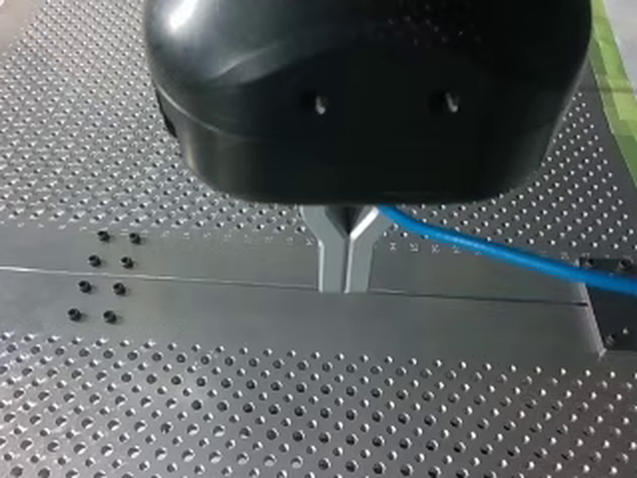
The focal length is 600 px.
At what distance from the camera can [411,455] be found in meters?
0.446

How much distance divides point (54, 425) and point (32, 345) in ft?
0.255

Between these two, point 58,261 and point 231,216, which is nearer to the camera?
point 58,261

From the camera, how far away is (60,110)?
2.283 feet

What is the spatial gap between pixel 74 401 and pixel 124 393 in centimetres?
3.8

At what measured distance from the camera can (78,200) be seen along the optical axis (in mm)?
603

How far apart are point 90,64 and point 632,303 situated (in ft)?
2.165

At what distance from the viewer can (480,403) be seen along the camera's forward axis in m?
0.477

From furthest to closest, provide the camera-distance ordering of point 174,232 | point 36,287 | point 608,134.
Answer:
point 608,134 > point 174,232 > point 36,287

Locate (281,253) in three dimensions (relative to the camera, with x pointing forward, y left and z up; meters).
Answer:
(0.568, 0.035, -0.014)

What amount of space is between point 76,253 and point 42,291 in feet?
0.158

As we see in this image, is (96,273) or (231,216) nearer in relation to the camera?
(96,273)

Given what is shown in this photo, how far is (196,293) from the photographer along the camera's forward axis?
534 millimetres

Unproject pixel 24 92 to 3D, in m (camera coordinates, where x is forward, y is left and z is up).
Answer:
(0.714, 0.348, 0.173)

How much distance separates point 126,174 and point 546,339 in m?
0.437

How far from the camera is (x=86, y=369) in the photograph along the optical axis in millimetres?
481

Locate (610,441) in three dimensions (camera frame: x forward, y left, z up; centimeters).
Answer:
(46.0, -21.9, -15.2)

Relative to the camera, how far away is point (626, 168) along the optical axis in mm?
663

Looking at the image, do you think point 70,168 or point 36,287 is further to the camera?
point 70,168

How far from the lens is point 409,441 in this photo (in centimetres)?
45.3

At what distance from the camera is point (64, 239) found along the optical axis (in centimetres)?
56.8

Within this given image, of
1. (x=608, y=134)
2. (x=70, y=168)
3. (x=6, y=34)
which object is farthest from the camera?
(x=6, y=34)

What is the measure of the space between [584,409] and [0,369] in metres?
0.464
